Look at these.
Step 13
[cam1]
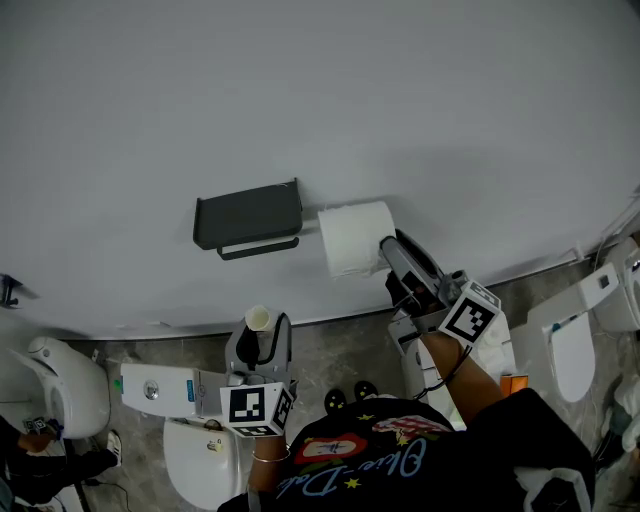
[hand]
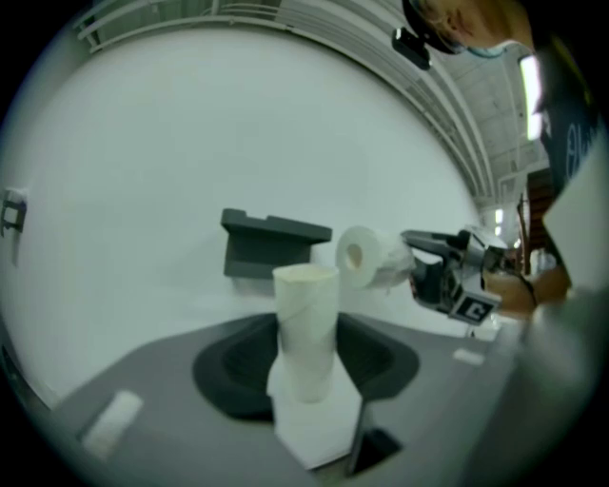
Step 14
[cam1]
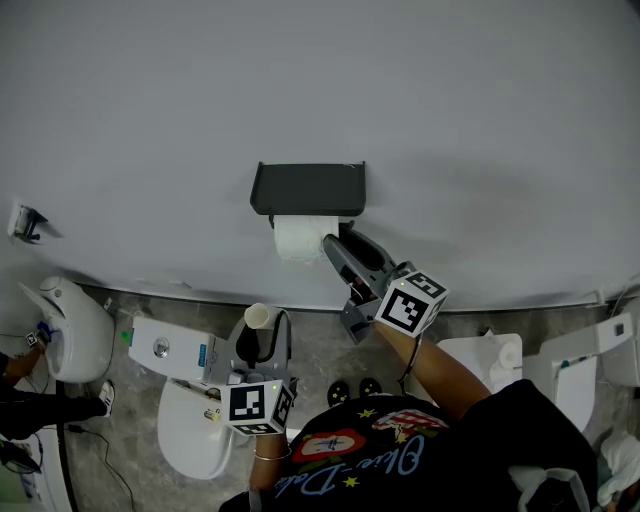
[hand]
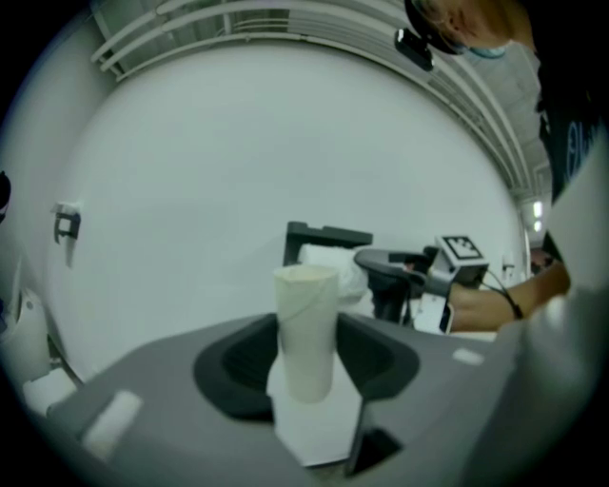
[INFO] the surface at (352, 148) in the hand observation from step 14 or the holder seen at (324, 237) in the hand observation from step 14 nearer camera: The holder seen at (324, 237) in the hand observation from step 14.
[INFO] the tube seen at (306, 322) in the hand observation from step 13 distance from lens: 8.2 cm.
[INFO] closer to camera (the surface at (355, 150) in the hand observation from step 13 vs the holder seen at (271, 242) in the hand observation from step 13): The holder seen at (271, 242) in the hand observation from step 13.
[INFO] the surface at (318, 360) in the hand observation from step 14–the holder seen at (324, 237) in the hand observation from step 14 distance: 18.8 cm.
